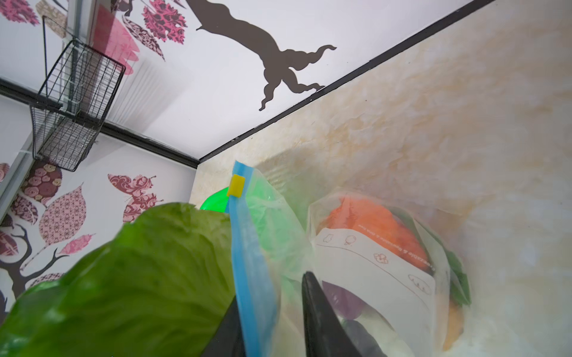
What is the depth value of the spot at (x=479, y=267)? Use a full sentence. The range from the camera to the spot at (x=479, y=267) is 208 mm.
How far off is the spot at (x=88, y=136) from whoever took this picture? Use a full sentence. Measured from the camera, the spot at (x=88, y=136) is 627 mm away.
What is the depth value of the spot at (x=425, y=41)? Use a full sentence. The camera sees the spot at (x=425, y=41) at a depth of 325 mm.
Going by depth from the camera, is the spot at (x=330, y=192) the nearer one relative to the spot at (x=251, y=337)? no
